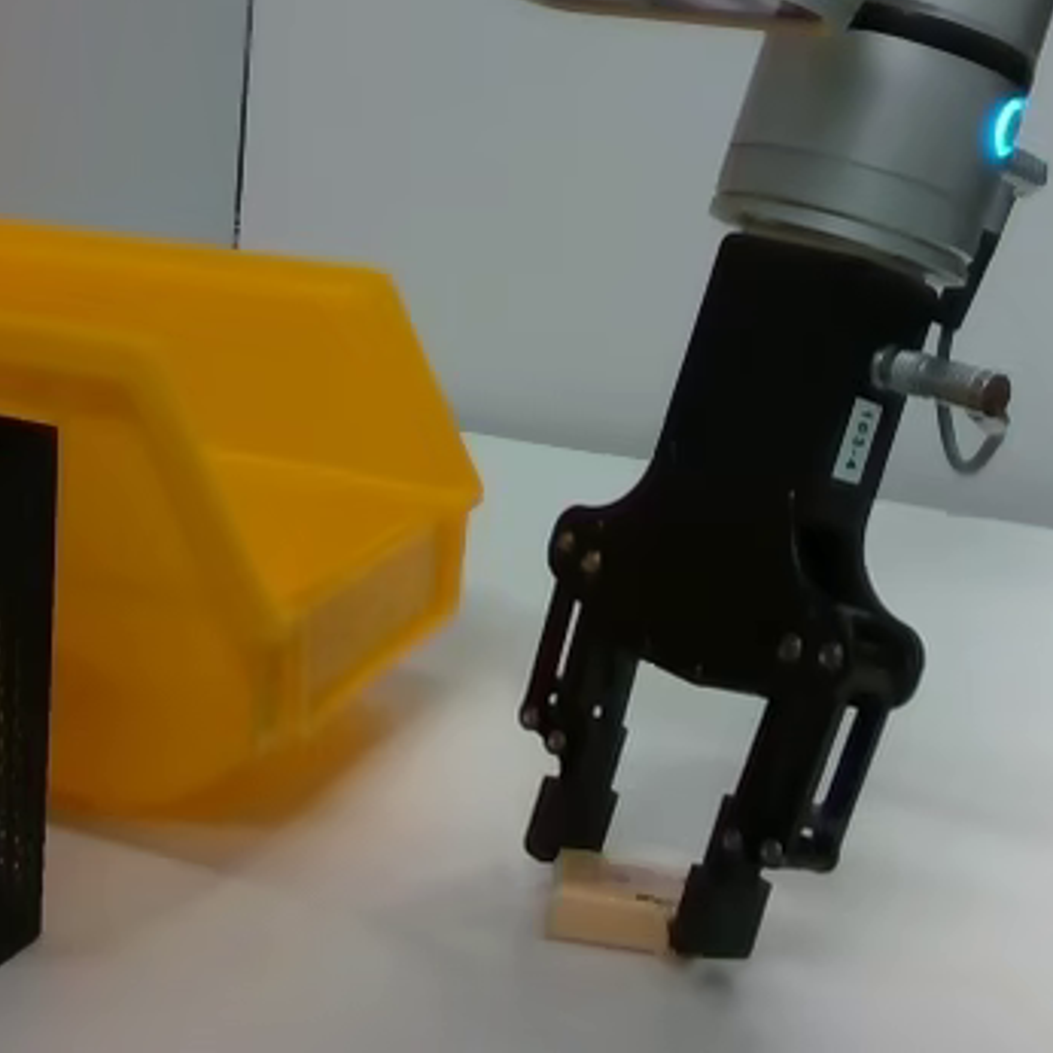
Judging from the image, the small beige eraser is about 2.7 centimetres long.
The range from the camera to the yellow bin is 41.7 centimetres.
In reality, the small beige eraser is 1.9 centimetres wide.
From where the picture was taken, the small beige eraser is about 40.1 centimetres away.
